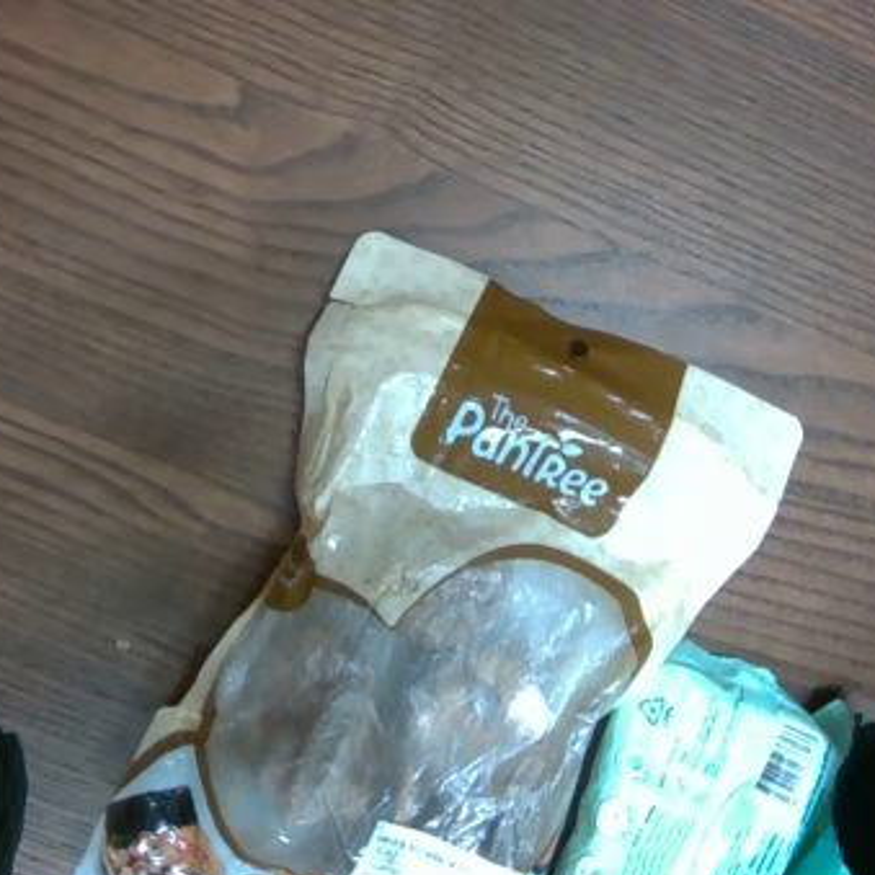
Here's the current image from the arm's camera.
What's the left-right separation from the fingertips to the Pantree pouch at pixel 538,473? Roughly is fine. 4 centimetres to the right.
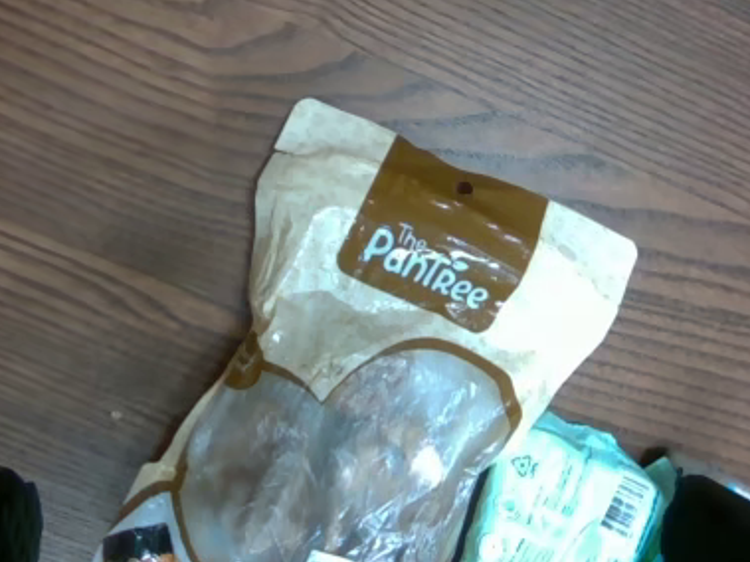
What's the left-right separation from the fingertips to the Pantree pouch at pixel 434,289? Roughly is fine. 4 centimetres to the right.
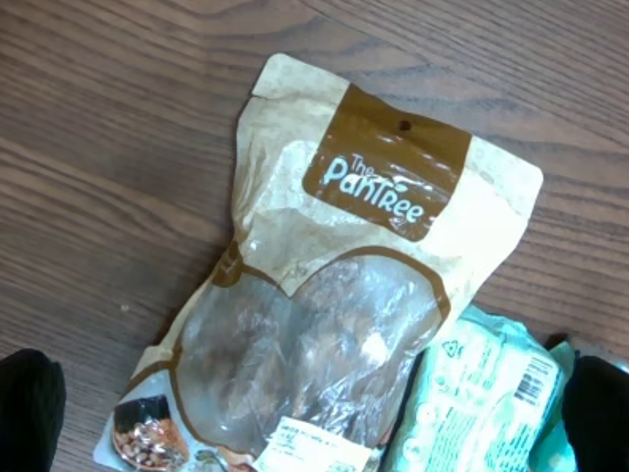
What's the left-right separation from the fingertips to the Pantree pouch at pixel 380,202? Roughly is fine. 4 centimetres to the right.
